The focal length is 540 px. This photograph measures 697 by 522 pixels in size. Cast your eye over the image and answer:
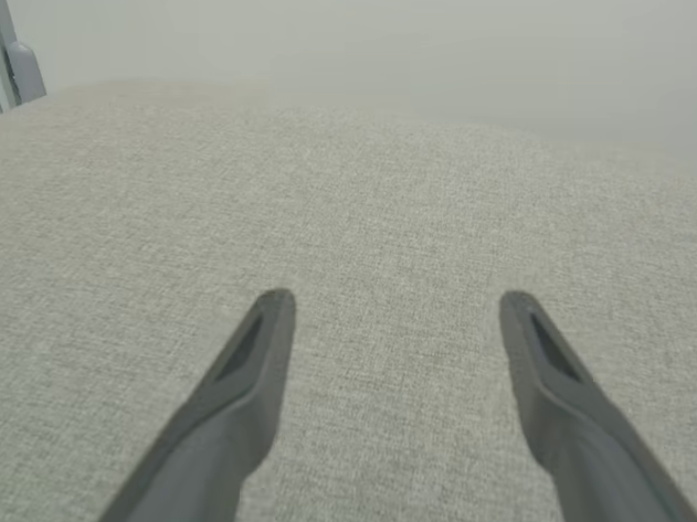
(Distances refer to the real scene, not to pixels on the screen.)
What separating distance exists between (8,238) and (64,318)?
0.228ft

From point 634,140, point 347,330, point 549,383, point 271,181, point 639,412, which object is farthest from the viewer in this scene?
point 634,140

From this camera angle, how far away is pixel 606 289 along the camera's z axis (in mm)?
225

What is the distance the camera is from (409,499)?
156 mm

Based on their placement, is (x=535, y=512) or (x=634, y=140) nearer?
(x=535, y=512)

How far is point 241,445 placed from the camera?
0.259 ft

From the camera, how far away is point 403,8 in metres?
0.638

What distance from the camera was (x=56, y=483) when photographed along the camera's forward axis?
6.48 inches

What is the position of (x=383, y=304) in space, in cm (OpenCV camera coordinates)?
(1.4, 1.8, 21.7)

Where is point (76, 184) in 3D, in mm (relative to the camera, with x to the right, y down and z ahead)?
(-140, -40, 296)

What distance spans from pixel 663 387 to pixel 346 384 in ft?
0.378

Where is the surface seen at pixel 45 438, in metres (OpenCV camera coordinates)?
(-0.094, 0.056, 0.176)

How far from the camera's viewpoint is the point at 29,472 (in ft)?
0.549

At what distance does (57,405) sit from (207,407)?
0.133m

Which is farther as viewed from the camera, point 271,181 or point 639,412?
point 271,181

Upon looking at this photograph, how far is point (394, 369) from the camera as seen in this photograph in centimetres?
19.2

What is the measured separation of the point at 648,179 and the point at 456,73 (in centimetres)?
38.9

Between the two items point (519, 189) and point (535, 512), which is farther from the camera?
point (519, 189)

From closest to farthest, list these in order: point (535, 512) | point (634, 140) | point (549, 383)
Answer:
point (549, 383) → point (535, 512) → point (634, 140)

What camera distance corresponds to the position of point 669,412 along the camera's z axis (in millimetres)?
175

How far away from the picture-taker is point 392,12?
64.6 cm

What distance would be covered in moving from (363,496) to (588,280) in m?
0.140

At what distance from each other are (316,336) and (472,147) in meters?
0.199
